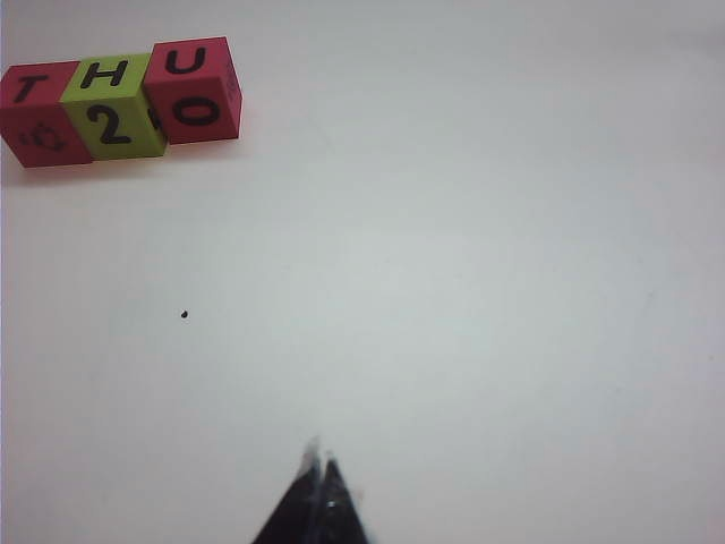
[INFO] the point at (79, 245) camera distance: 31.9 cm
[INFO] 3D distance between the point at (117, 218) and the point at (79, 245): 2.8 cm
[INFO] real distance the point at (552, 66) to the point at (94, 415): 40.1 cm
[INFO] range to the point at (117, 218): 33.3 cm
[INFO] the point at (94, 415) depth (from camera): 25.1 cm
